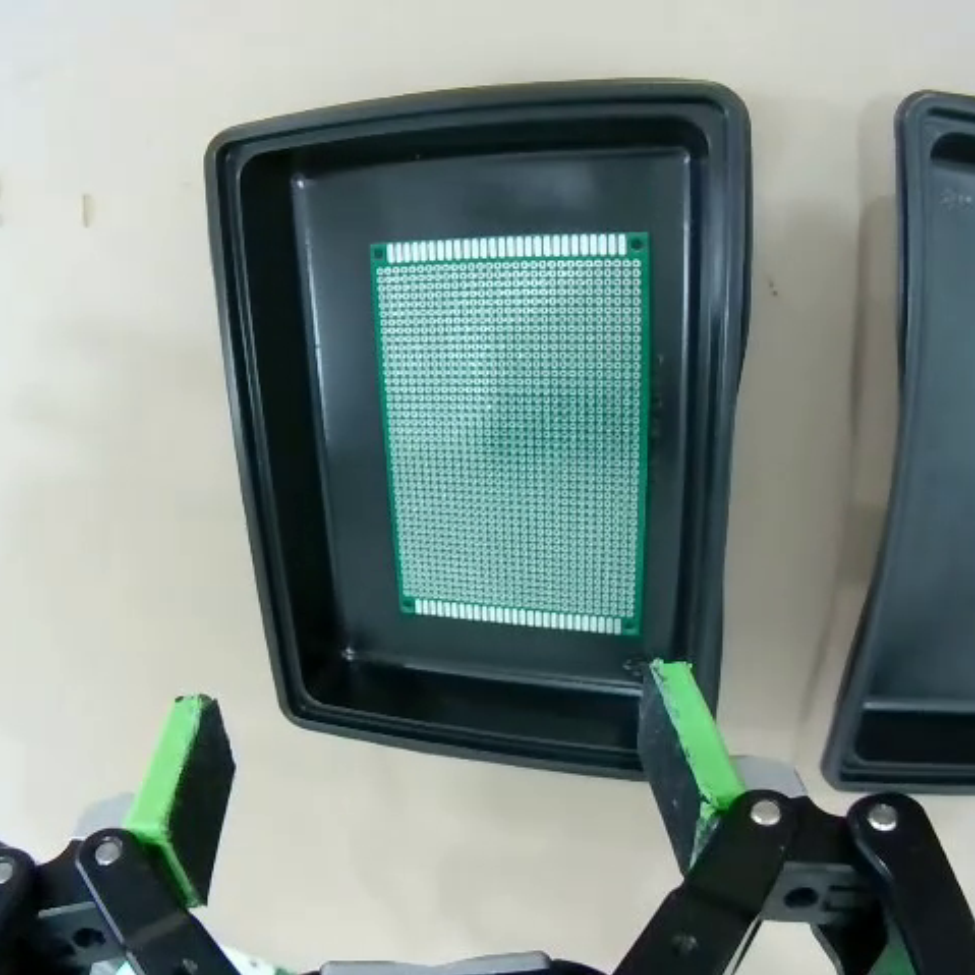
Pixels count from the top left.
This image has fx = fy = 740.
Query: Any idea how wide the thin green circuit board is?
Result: About 78 millimeters
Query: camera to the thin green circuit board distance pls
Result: About 201 millimeters
